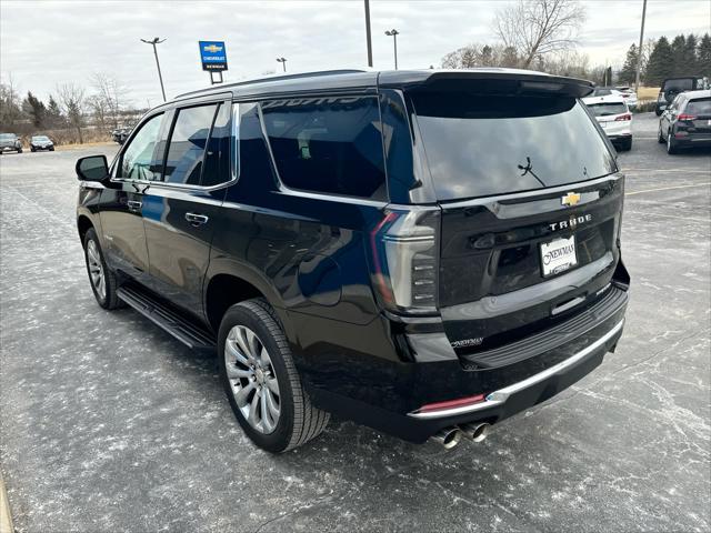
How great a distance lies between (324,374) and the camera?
234 cm

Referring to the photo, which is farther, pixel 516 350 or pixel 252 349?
pixel 252 349

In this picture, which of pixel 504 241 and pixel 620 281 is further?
pixel 620 281

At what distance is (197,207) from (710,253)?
19.0 feet

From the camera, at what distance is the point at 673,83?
29.7 m

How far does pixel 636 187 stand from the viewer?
1107 cm

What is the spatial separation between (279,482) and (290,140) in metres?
1.64

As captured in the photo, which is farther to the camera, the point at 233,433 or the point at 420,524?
the point at 233,433

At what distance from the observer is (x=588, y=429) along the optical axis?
2.97 meters

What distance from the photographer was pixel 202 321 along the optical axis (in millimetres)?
3359

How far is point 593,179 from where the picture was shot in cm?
262

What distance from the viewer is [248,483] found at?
2.62 meters

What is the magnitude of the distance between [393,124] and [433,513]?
167cm

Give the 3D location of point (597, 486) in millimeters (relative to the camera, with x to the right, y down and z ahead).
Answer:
(1122, 1024, 2521)

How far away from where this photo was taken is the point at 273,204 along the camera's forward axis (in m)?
2.50

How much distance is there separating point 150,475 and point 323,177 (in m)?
1.72

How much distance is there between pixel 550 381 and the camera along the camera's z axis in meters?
2.34

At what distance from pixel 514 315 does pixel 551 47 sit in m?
48.8

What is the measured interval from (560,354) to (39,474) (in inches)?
102

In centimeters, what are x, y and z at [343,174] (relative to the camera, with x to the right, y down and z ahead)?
(-5, -38, 223)

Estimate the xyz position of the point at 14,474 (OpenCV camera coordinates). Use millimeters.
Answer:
(-1718, 1051, 2740)

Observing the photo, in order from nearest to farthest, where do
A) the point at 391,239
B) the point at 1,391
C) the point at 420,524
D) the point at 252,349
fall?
the point at 391,239 < the point at 420,524 < the point at 252,349 < the point at 1,391

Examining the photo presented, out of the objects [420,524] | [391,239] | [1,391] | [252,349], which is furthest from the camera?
[1,391]
